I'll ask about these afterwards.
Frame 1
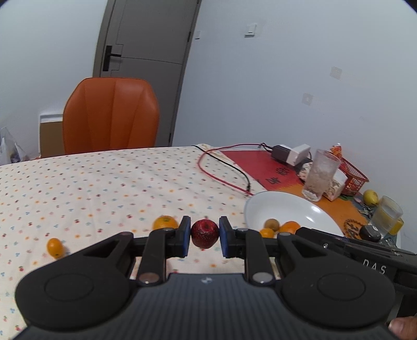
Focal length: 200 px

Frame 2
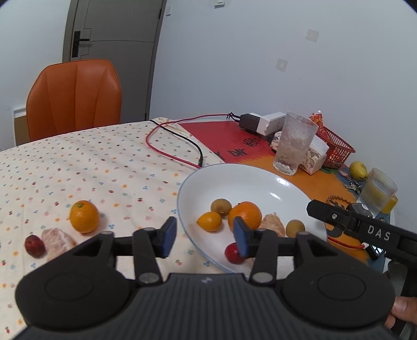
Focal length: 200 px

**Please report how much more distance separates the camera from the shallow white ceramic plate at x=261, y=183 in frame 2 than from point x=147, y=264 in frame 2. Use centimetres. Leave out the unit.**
24.8

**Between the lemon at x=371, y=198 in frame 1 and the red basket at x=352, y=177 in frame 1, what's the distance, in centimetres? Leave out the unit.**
12.7

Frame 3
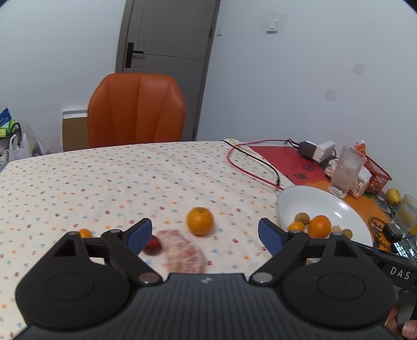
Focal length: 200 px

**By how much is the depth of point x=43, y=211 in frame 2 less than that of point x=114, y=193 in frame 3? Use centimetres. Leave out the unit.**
11.3

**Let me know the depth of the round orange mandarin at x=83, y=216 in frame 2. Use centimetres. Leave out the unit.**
18.6

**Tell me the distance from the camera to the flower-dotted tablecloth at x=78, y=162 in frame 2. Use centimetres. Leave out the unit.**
30.8

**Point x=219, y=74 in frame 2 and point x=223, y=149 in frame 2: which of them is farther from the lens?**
point x=219, y=74 in frame 2

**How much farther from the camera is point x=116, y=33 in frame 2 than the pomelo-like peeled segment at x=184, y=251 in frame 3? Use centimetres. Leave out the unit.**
101.8

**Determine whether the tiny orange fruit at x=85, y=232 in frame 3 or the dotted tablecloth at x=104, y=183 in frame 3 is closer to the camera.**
tiny orange fruit

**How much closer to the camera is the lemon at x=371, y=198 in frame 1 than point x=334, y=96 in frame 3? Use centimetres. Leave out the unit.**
22.2

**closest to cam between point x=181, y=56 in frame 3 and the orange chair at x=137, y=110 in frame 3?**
orange chair at x=137, y=110 in frame 3

